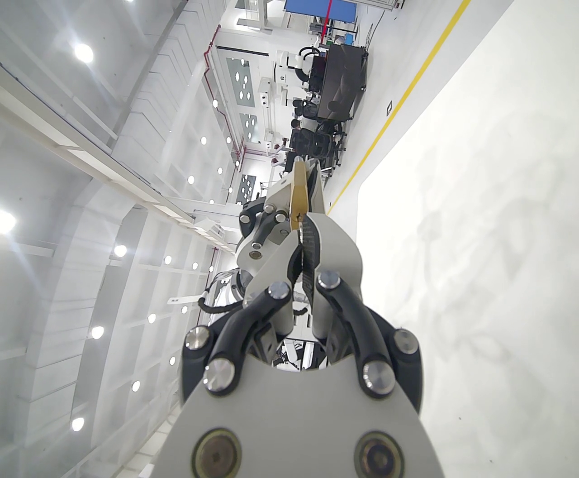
distance camera to the spot at (487, 79):
0.2 m.
camera-to-spot at (379, 114) distance:
2.5 m.
the spot at (68, 85) depth estimate:
2.9 m.
the spot at (379, 114) to the spot at (68, 85) dist:
4.5 m.
the spot at (158, 108) z-depth:
4.2 m.
which nearer the spot at (181, 124) vs the spot at (503, 353):
The spot at (503, 353).
the spot at (130, 74) z-depth:
3.9 m.
